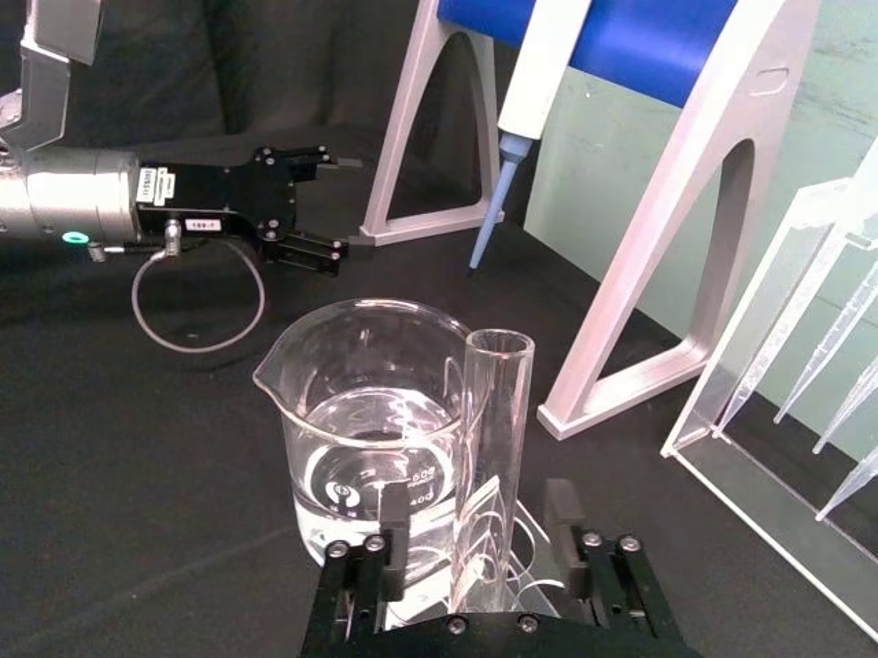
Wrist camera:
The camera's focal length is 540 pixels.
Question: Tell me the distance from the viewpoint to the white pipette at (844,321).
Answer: 263 mm.

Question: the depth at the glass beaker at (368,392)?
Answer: 285 mm.

